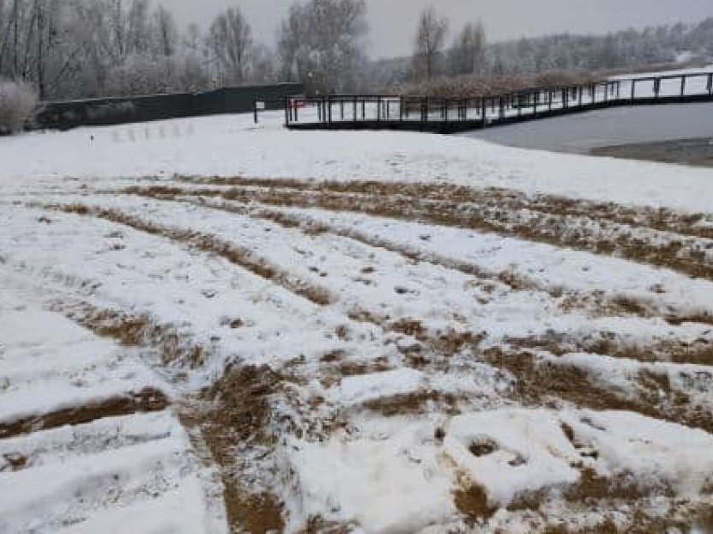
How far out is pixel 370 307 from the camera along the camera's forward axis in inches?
234

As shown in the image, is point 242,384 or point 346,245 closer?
point 242,384

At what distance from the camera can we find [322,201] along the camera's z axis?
10412mm

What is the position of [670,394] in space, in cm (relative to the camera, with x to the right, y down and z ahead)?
(213, 86, 450)

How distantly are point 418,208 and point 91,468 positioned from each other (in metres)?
6.76

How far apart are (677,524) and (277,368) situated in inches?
106

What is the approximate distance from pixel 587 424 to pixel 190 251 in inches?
207

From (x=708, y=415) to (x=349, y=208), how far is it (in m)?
6.35

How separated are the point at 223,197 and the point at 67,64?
47500mm

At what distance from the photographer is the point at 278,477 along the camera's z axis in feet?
12.4

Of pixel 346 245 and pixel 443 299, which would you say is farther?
pixel 346 245

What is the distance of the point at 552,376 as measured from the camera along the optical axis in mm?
4801

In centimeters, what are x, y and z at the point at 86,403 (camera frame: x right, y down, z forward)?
(-181, 92, 447)

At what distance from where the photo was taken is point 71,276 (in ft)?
22.8

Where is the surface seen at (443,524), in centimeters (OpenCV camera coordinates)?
(43, 128, 330)

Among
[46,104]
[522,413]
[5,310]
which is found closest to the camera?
[522,413]

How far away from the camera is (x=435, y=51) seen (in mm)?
69660

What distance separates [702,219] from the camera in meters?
8.06

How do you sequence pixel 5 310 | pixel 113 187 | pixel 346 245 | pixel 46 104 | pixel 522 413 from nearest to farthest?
pixel 522 413 < pixel 5 310 < pixel 346 245 < pixel 113 187 < pixel 46 104

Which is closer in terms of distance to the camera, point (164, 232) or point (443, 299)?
point (443, 299)

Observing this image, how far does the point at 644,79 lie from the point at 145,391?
109 feet

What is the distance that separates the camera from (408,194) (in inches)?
419

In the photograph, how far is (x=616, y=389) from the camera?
462cm
